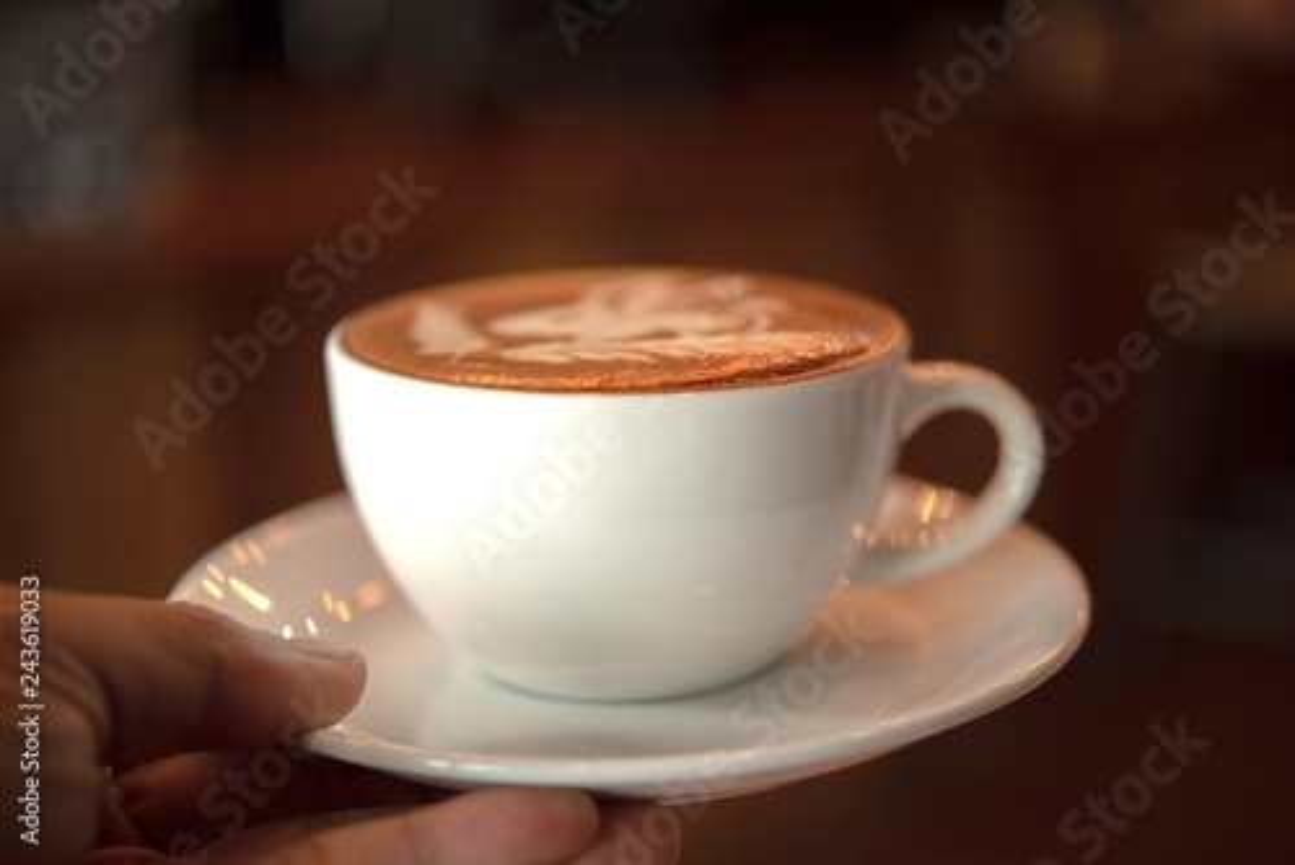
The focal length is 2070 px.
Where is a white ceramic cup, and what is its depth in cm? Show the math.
Location: (653, 514)
Endpoints: (369, 529), (1037, 483)
Apparent span = sqrt((1037 - 369)^2 + (529 - 483)^2) = 670 px
Actual span ≈ 10.8 cm
Depth = focal length * actual span / apparent span = 2070 * 10.8 / 670 = 33.4 cm
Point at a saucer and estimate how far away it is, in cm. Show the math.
Location: (661, 744)
Endpoints: (172, 596), (1058, 666)
Apparent span = sqrt((1058 - 172)^2 + (666 - 596)^2) = 889 px
Actual span ≈ 15.0 cm
Depth = focal length * actual span / apparent span = 2070 * 15.0 / 889 = 34.9 cm
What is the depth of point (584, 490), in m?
0.33
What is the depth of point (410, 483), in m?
0.34
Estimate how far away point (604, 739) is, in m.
0.34
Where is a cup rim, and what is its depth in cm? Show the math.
Location: (752, 384)
Endpoints: (327, 337), (907, 337)
Apparent span = 907 - 327 = 580 px
Actual span ≈ 9.8 cm
Depth = focal length * actual span / apparent span = 2070 * 9.8 / 580 = 35.0 cm
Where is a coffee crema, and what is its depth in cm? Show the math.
Location: (622, 330)
Endpoints: (343, 335), (902, 330)
Apparent span = sqrt((902 - 343)^2 + (335 - 330)^2) = 559 px
Actual span ≈ 9.7 cm
Depth = focal length * actual span / apparent span = 2070 * 9.7 / 559 = 35.9 cm
